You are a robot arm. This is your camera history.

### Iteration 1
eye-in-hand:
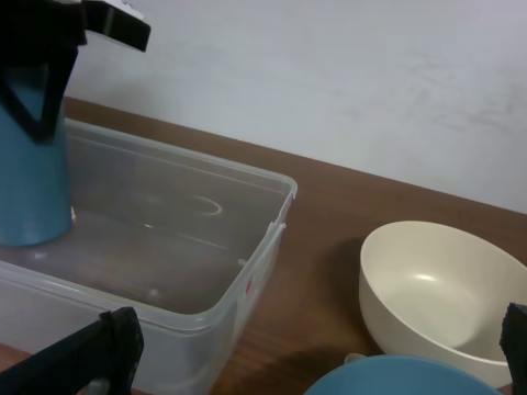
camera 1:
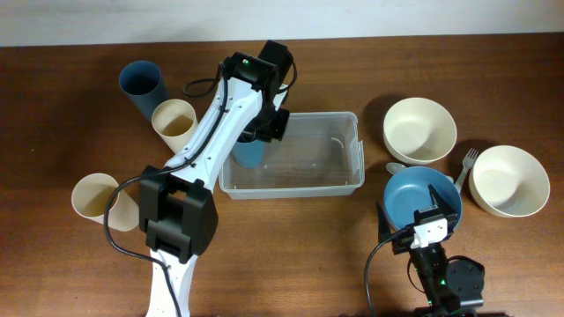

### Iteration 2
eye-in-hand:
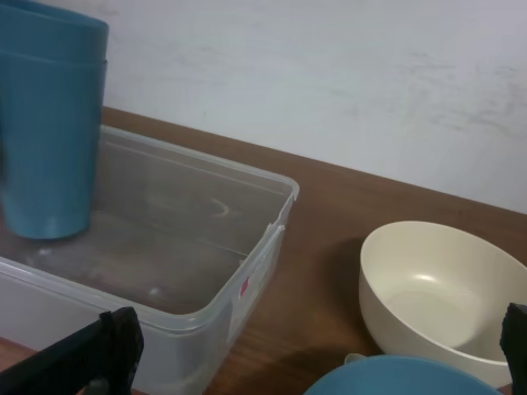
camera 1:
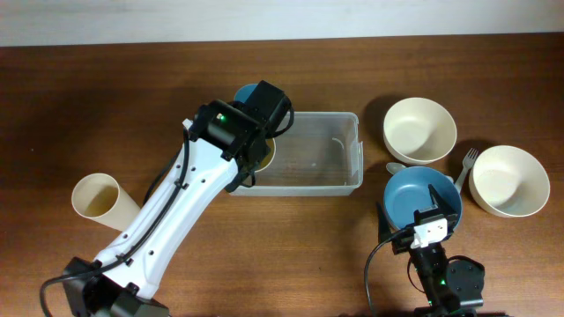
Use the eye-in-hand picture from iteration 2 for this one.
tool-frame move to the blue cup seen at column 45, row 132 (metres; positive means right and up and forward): -0.215, 0.001, 0.204
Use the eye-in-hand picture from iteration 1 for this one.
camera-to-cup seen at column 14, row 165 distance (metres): 0.286
